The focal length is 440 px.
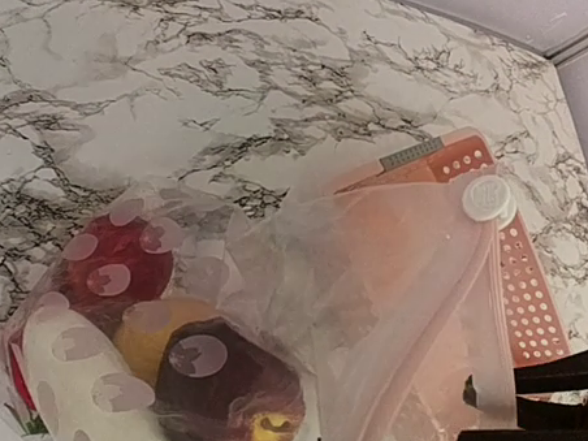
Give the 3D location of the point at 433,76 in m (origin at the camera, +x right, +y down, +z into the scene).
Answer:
(0.178, -0.189, 0.529)

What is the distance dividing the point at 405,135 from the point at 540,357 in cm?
29.9

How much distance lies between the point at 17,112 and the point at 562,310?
26.93 inches

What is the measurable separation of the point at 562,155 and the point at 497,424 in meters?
0.639

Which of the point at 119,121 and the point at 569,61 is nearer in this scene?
the point at 119,121

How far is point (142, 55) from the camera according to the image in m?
0.372

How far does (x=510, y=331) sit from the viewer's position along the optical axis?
45.2 centimetres

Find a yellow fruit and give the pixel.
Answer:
[151,337]

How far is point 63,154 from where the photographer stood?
0.323m

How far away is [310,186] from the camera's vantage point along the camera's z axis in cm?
40.9

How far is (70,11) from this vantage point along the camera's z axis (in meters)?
0.352

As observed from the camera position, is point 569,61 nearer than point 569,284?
No

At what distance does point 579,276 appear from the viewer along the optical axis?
1.870 feet

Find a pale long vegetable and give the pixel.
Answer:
[108, 436]

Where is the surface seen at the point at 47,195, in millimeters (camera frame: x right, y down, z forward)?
(-195, -20, 310)

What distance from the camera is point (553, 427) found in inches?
5.25

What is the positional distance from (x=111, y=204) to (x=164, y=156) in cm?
6.1

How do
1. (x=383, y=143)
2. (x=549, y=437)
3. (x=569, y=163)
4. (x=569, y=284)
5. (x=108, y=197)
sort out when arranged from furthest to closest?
(x=569, y=163) → (x=569, y=284) → (x=383, y=143) → (x=108, y=197) → (x=549, y=437)

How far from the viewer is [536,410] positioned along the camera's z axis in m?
0.140
